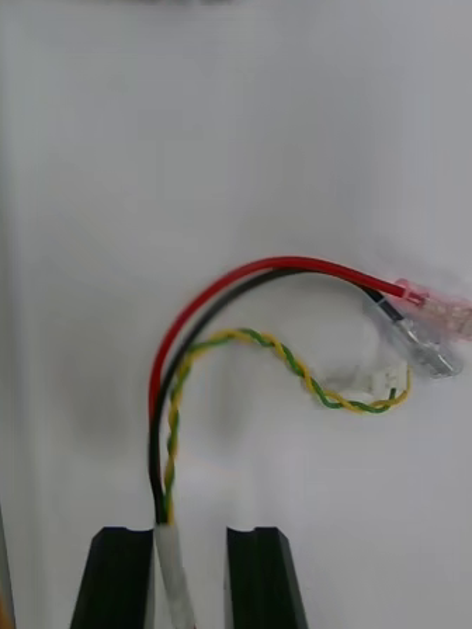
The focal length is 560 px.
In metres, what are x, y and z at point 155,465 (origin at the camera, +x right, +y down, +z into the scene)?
(-0.018, 0.033, 0.123)

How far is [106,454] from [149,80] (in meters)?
0.077

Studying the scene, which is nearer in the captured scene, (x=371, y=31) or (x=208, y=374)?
(x=371, y=31)

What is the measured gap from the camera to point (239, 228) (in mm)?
106

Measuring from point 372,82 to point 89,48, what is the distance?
0.051 metres

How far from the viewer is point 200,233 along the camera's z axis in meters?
0.105

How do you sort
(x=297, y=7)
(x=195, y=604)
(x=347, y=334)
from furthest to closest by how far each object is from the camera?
(x=195, y=604) → (x=347, y=334) → (x=297, y=7)

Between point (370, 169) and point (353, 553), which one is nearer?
point (370, 169)

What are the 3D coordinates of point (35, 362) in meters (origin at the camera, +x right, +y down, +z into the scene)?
(-0.041, 0.010, 0.112)

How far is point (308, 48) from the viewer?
95mm

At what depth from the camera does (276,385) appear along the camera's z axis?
118 mm

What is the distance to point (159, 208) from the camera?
103 millimetres

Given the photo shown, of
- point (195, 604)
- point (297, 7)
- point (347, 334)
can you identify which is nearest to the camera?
point (297, 7)

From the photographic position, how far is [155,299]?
0.359 ft

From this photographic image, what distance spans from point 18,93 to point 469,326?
3.87 inches

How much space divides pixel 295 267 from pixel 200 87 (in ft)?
0.125

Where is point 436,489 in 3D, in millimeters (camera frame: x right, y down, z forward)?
(44, 39, 130)

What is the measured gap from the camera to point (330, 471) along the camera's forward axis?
0.126m

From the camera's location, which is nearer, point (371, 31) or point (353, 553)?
point (371, 31)

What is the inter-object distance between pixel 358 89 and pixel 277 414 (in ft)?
0.219

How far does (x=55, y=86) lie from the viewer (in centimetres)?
9.4

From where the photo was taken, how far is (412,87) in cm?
9.9

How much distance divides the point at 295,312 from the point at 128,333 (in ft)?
0.111
